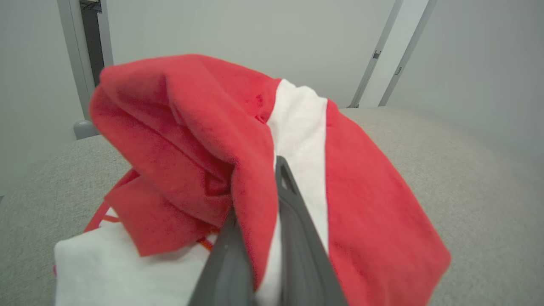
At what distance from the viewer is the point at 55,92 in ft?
1.315

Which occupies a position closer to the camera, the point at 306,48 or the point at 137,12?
the point at 137,12

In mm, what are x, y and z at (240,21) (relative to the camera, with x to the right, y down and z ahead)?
(-79, -348, 550)

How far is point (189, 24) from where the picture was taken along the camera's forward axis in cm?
48.3

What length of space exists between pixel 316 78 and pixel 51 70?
0.793 m

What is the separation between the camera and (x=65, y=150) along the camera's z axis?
0.255m

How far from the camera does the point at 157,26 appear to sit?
450 millimetres

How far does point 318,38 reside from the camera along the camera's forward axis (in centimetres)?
74.2

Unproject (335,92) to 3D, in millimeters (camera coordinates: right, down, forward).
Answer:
(311, -284, 990)

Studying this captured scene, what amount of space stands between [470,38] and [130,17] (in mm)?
1060

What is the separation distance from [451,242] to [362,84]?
3.405ft

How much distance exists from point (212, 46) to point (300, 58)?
13.25 inches

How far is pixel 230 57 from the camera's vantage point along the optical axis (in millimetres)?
588

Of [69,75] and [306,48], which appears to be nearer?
[69,75]

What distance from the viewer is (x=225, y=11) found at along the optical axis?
515 millimetres

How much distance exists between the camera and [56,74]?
1.273 ft

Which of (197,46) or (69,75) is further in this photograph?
(197,46)

